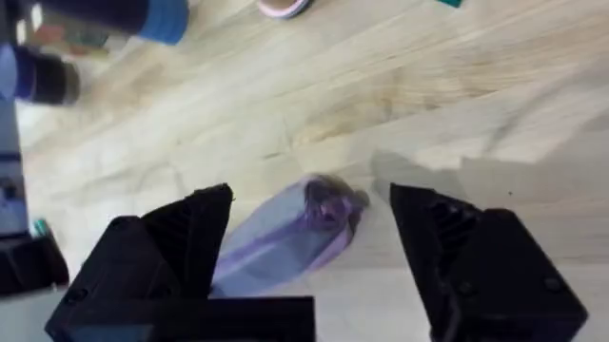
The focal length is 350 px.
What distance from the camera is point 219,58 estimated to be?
1.469 ft

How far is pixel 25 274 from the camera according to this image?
0.39 m

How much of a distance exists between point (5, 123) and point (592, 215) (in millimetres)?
3418

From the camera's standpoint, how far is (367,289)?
0.34 metres

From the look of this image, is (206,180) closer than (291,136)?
No

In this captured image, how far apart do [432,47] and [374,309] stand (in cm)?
24.9

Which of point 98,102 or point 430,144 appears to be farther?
point 98,102

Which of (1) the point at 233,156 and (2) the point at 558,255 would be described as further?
(1) the point at 233,156

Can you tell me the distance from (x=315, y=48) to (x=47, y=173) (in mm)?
738

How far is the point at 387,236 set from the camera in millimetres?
328

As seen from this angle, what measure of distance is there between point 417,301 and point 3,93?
773 millimetres

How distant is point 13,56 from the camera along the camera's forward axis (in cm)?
59.8

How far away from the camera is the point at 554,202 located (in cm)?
25.4

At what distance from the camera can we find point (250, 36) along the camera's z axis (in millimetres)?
414

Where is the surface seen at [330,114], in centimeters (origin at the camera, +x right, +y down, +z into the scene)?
(2.2, -5.3, 35.7)

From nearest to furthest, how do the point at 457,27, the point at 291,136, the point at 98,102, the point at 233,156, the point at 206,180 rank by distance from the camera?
the point at 457,27, the point at 291,136, the point at 233,156, the point at 206,180, the point at 98,102

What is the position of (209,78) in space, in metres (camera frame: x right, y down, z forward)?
(-0.130, -0.116, 0.459)

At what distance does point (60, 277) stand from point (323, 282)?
1.008 feet

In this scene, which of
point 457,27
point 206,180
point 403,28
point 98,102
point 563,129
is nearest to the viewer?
point 563,129

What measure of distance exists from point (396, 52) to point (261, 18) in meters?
0.18

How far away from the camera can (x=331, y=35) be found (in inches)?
13.85

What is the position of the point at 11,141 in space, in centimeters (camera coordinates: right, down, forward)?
(-218.8, -18.3, 256.3)

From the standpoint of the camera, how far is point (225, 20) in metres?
0.44
